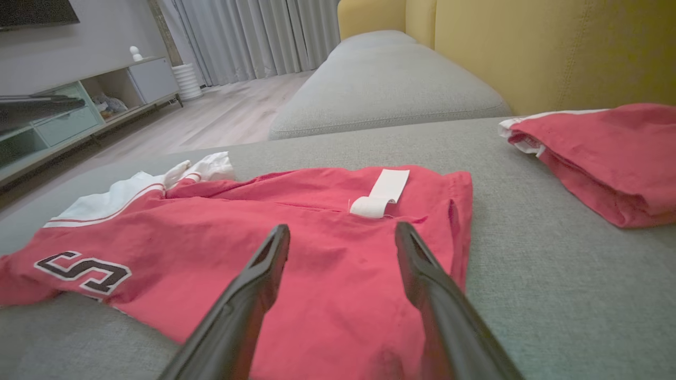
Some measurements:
Estimate the camera's range to the spot at (168, 143).
Answer:
about 1814 mm
The spot at (232, 91) vs the spot at (431, 151): is the first one nearer the camera? Yes or no?
Answer:
no
How far are the spot at (232, 91) and the spot at (340, 130) from each other?
Answer:
about 3026 mm
Depth estimate for the spot at (605, 217), please.
Answer:
about 179 mm
Which would the camera see as farther away: the spot at (224, 330) or the spot at (438, 170)?
Answer:
the spot at (438, 170)
